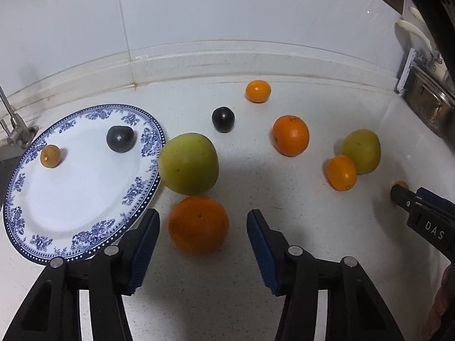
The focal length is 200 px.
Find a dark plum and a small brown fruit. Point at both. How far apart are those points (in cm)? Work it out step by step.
Dark plum: at (120, 138), depth ≈ 18.6 cm
Small brown fruit: at (51, 155), depth ≈ 17.7 cm
Gap across the image ≈ 9.2 cm
Depth gap = 18.6 − 17.7 = 0.9 cm
Distance = √(gap across the image² + depth gap²) = √(9.2² + 0.9²) = 9.2 cm
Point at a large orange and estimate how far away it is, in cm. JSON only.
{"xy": [198, 224], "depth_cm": 11.5}
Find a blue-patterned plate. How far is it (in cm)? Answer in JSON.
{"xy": [44, 201], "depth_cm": 15.5}
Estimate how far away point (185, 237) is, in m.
0.115
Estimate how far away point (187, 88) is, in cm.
29.1
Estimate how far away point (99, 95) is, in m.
0.301
